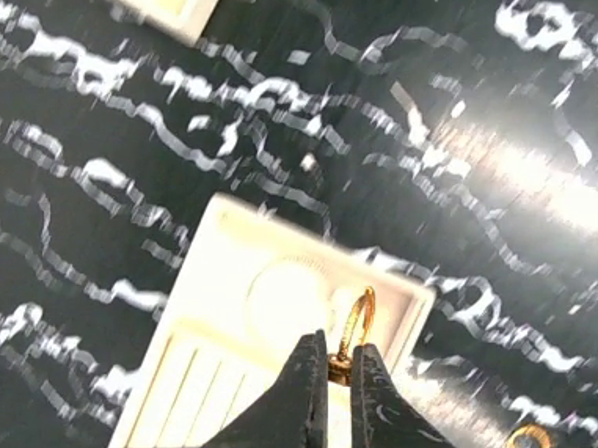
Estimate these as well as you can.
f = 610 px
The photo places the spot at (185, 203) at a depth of 37.1 cm.
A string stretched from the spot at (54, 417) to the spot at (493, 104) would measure 32.5 cm.
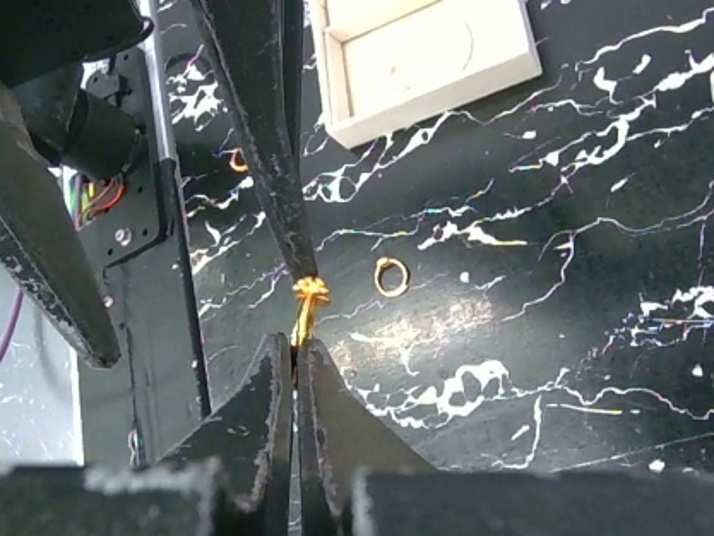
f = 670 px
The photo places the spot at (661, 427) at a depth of 32.9 cm.
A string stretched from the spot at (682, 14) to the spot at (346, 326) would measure 25.6 cm.
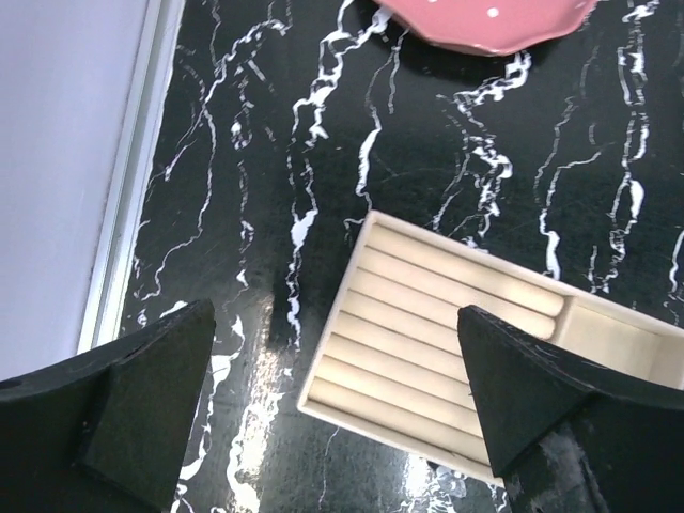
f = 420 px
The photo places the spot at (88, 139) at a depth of 26.2 cm.
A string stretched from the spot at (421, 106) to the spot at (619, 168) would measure 15.1 cm.
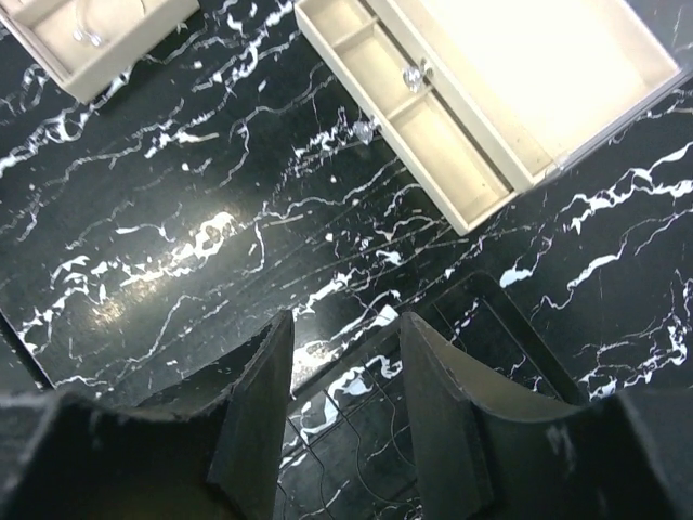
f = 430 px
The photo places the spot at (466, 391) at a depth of 7.9 cm.
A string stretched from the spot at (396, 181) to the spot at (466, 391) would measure 29.3 cm.
